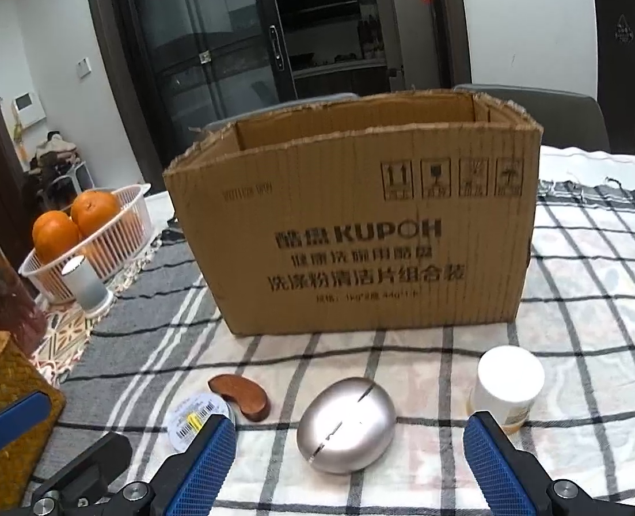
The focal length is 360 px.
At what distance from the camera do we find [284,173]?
198mm

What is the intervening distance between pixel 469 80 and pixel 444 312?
1328mm

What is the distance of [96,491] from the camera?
0.304 ft

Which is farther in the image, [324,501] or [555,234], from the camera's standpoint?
[555,234]

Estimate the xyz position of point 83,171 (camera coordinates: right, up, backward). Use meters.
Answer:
(-1.244, 0.516, -1.563)

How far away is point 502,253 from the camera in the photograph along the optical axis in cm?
20.3

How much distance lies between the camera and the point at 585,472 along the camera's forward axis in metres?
0.13

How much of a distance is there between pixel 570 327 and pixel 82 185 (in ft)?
6.61

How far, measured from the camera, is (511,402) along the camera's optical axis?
0.15 metres

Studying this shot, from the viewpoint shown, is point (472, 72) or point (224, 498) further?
point (472, 72)

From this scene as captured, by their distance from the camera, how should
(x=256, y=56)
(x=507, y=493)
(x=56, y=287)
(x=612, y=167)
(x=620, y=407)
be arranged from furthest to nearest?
(x=256, y=56)
(x=612, y=167)
(x=56, y=287)
(x=620, y=407)
(x=507, y=493)

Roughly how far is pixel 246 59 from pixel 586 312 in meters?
1.59

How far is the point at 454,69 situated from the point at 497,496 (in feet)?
4.83

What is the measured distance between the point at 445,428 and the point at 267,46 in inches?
61.94

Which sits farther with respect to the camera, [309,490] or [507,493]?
[309,490]

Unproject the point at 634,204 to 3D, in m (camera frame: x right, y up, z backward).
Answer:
(0.443, 0.105, -0.355)

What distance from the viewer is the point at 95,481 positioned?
3.72 inches

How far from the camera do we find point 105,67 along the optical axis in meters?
1.32

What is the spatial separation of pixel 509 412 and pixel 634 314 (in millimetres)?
183

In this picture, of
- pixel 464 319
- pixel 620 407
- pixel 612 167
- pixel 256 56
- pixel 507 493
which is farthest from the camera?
pixel 256 56

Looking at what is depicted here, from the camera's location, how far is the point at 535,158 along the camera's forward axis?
166 millimetres

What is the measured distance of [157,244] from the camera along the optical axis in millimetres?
506

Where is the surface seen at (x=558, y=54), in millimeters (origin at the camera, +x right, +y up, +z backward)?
(930, 901, -1032)
